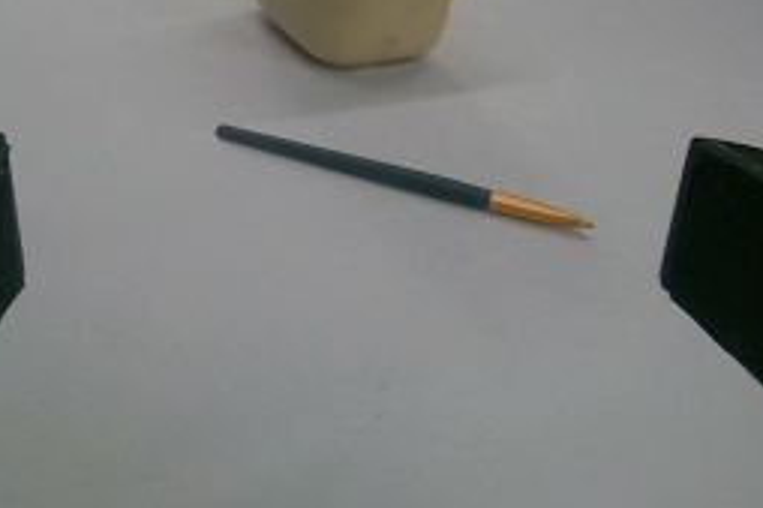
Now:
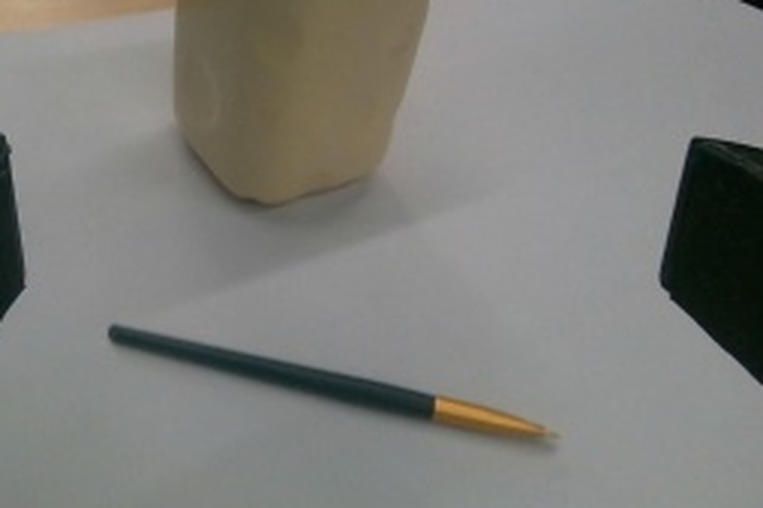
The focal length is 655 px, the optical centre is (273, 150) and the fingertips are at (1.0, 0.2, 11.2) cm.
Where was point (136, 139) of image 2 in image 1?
[221, 18]
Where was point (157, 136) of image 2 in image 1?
[240, 17]
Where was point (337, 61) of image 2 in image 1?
out of view
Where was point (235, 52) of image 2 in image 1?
out of view
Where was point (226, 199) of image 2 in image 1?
[304, 61]
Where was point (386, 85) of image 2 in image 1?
out of view
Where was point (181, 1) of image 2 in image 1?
out of view
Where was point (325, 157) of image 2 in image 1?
[394, 25]
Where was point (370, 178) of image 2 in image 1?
[427, 60]
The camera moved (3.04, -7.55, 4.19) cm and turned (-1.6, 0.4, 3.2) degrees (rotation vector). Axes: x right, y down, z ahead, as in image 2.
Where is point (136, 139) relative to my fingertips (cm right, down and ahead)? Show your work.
Match in image 1: (221, 18)
Lens distortion: small
Corrected for the turn = (221, 18) rotated by (1.6, -0.4, -3.2) degrees = (208, 2)
Disparity in y = 2 - 139 = -137 px
Pixels from centre = 2 - 150 = -148 px
Depth = (focal length × move down - pixels from centre × move ahead) / disparity = (655 × (-7.55) - (-148) × 4.19) / (-137) = (-4945.25 - (-620.12)) / (-137) = -4325.13 / (-137) = 31.6 cm
Right of the camera = (x - centre x) × depth / focal length = (136 - 273) × 31.6 / 655 = -6.6 cm
Down from the camera = (y - centre y) × depth / focal length = (139 - 150) × 31.6 / 655 = -0.5 cm
From the fingertips = (right, down, depth) - fingertips = (-6.6, -0.5, 31.6) - (1.0, 0.2, 11.2) = (-7.6, -0.7, 20.4) cm
Between the fingers? no
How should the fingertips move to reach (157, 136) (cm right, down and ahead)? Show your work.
Match in image 1: (240, 17)
Lens distortion: small
Corrected for the turn = (240, 17) rotated by (1.6, -0.4, -3.2) degrees = (227, 0)
Disparity in y = 0 - 136 = -136 px
Pixels from centre = 0 - 150 = -150 px
Depth = (focal length × move down - pixels from centre × move ahead) / disparity = (655 × (-7.55) - (-150) × 4.19) / (-136) = (-4945.25 - (-628.5)) / (-136) = -4316.75 / (-136) = 31.7 cm
Right of the camera = (x - centre x) × depth / focal length = (157 - 273) × 31.7 / 655 = -5.6 cm
Down from the camera = (y - centre y) × depth / focal length = (136 - 150) × 31.7 / 655 = -0.7 cm
From the fingertips = (right, down, depth) - fingertips = (-5.6, -0.7, 31.7) - (1.0, 0.2, 11.2) = (-6.6, -0.9, 20.5) cm
Between the fingers? no
